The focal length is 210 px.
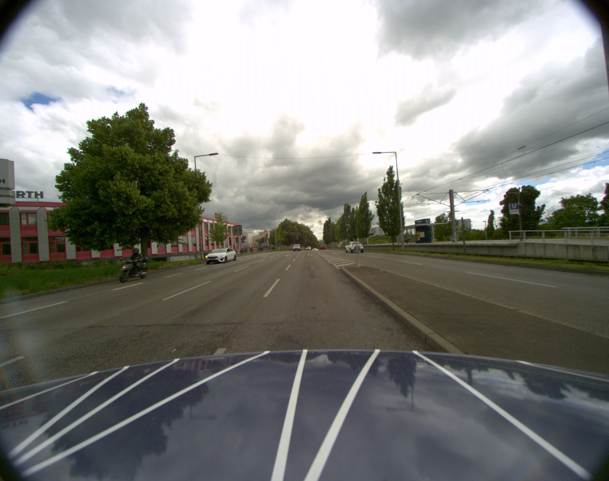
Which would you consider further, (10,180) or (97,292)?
(10,180)

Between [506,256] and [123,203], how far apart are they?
27037mm

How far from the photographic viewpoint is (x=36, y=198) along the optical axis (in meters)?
25.7

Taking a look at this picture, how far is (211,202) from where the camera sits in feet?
61.9

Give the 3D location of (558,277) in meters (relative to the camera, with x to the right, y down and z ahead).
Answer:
(9.35, 1.29, 7.90)

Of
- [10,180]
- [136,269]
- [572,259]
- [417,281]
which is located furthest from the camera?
[10,180]

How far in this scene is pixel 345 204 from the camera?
160 feet

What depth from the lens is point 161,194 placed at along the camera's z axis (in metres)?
14.6

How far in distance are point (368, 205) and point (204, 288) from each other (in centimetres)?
3313

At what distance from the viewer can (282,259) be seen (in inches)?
855

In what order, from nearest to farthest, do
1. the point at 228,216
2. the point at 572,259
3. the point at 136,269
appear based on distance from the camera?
1. the point at 136,269
2. the point at 572,259
3. the point at 228,216

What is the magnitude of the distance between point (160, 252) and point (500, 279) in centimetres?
3939

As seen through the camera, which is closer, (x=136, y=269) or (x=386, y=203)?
(x=136, y=269)

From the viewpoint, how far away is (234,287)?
328 inches

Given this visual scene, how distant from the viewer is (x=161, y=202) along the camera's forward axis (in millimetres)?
14120

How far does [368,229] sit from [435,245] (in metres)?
11.9

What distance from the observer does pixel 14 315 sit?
19.6ft

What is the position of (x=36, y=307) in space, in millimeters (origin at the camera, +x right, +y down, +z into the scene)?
(-8574, 2056, 6811)

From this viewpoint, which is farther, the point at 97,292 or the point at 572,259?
the point at 572,259

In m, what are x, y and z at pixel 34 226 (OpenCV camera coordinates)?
(-31.57, -1.94, 24.89)

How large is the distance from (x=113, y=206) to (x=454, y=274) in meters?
18.7

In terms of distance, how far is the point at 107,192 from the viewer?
467 inches

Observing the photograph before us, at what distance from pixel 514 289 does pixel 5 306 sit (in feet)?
54.9
